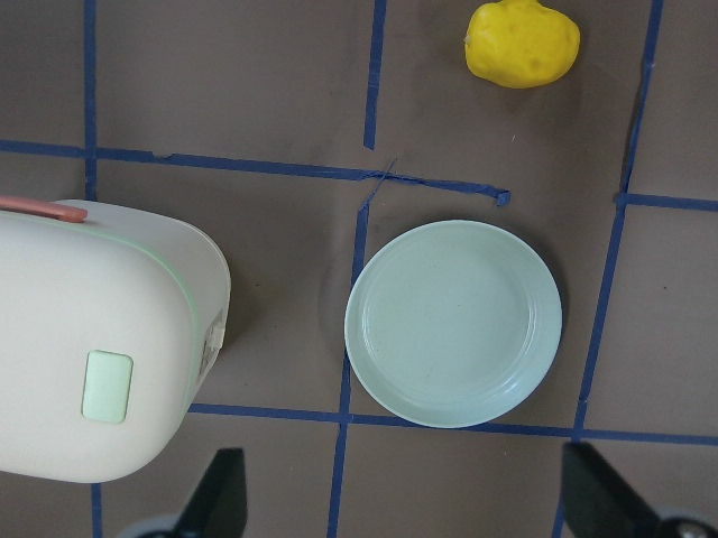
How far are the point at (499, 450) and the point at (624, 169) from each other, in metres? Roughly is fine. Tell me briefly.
distance from the point at (499, 450) to the point at (624, 169) is roughly 0.30 m

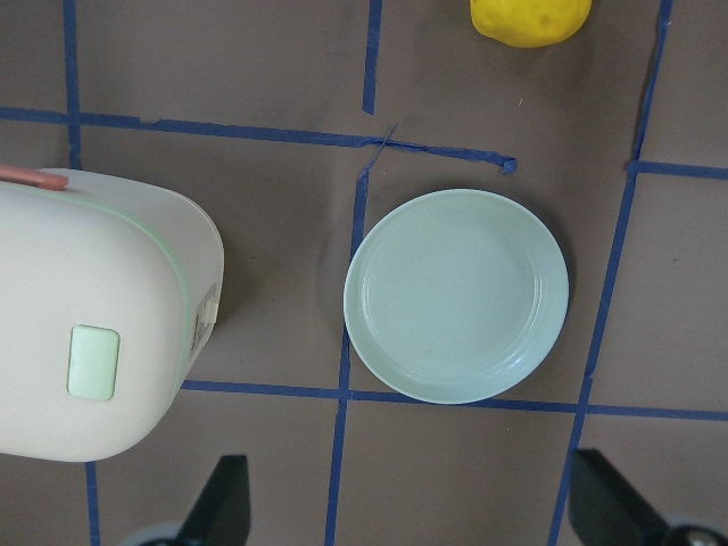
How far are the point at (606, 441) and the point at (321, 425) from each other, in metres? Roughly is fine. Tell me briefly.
distance from the point at (606, 441) to the point at (321, 425) is roughly 0.29 m

